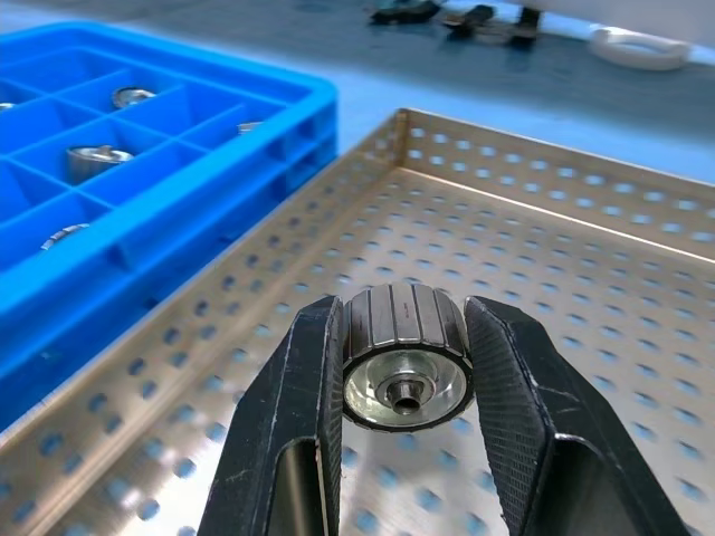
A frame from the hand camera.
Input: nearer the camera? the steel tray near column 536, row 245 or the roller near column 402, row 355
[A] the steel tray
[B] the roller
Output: B
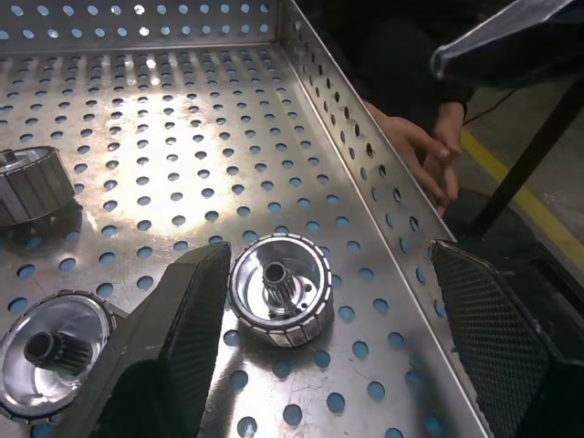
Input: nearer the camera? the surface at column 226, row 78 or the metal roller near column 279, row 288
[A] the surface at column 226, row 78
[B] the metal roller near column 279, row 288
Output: B
